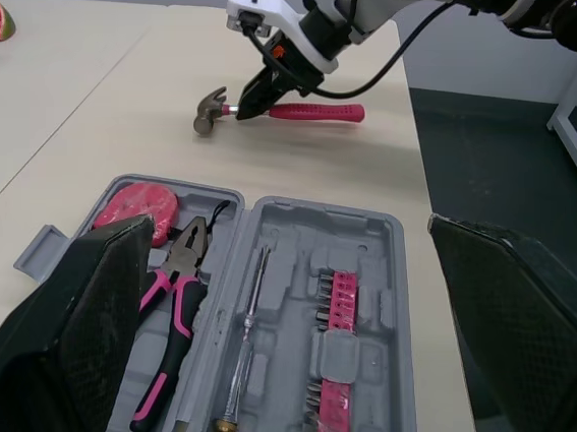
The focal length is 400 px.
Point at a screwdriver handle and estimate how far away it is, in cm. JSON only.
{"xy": [351, 112], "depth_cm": 42.5}
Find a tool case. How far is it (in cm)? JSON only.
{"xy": [314, 239], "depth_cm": 32.4}
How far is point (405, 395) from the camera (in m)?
0.223
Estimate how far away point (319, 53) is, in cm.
36.1
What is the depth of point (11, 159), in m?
0.401
